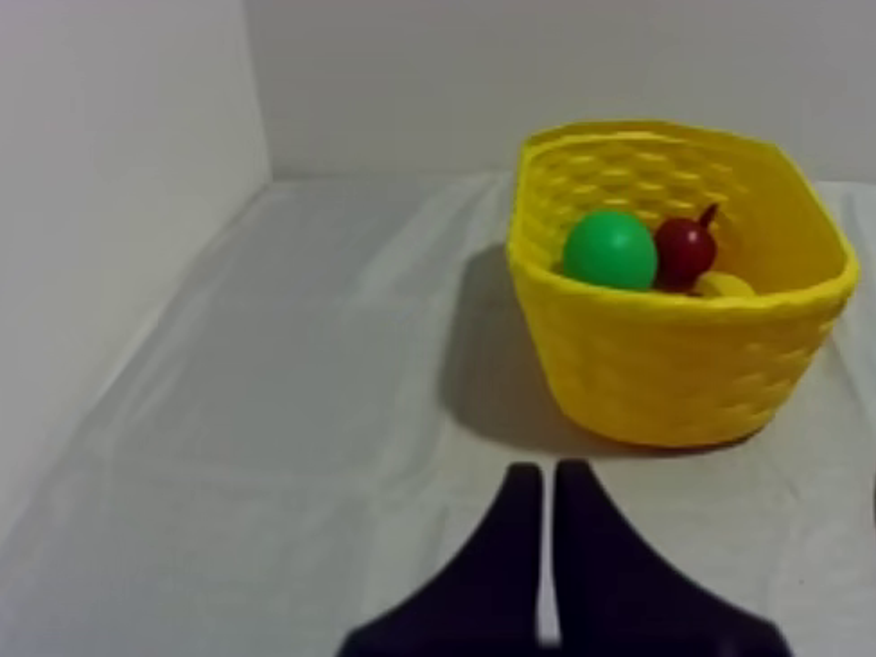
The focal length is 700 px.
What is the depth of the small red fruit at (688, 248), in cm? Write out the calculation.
Actual size ≈ 4.3 cm
Edge pixels: (657, 248), (717, 248)
Size in pixels = 717 - 657 = 60 px
Depth = focal length · actual size / size in pixels = 700 · 4.3 / 60 = 50.2 cm
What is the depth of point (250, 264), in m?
0.591
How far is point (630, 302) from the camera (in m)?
0.316
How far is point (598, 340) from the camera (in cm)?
33.7
